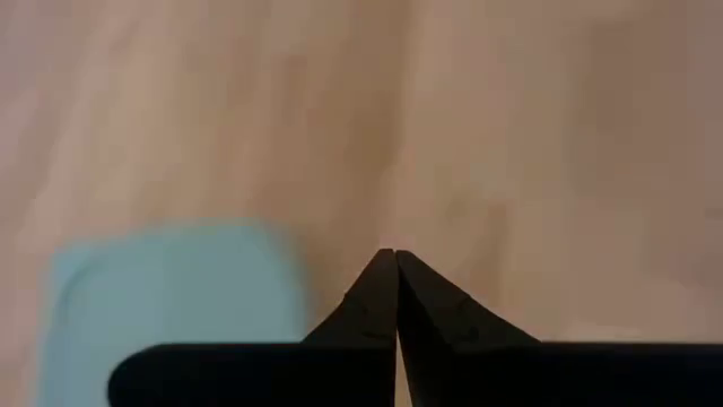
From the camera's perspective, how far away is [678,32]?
11.16 inches

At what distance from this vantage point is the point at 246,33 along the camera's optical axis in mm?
336

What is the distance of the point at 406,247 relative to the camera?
267mm

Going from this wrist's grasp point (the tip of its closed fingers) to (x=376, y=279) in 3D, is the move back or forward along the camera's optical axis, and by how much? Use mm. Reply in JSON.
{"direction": "back", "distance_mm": 25}

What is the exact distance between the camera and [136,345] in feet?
0.854

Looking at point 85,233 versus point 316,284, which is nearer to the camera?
point 316,284

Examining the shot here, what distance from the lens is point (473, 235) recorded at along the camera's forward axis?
0.263 meters

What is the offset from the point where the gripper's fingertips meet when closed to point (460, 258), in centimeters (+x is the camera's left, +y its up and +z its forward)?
(-5.8, -1.7, 15.0)

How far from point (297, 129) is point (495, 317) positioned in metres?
0.263

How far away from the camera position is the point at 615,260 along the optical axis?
0.811ft

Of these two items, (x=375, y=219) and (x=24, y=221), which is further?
(x=24, y=221)

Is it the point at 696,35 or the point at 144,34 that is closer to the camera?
the point at 696,35

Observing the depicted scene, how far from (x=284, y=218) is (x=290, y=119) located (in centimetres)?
8.5

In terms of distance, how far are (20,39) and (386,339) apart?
508mm

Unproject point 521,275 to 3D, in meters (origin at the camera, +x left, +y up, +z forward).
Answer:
(-0.109, -0.047, 0.252)

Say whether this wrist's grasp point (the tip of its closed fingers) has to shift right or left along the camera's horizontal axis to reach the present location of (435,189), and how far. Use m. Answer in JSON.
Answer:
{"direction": "right", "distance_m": 0.043}

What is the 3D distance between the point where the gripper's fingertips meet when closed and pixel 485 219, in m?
0.174

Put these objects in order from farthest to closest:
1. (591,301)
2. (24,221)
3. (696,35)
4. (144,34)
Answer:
(144,34) → (24,221) → (696,35) → (591,301)

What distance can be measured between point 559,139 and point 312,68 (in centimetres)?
20.9

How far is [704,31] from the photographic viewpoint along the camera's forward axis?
28.1cm

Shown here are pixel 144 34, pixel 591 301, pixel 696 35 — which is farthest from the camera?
pixel 144 34

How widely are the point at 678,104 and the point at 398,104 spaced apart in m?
0.208

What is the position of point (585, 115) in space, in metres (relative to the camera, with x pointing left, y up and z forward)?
(-0.168, 0.069, 0.275)

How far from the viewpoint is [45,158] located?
1.076 feet

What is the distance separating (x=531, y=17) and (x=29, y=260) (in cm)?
46.6

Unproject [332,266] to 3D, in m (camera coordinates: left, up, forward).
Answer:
(0.023, -0.044, 0.270)

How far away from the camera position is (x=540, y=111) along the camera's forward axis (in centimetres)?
28.1
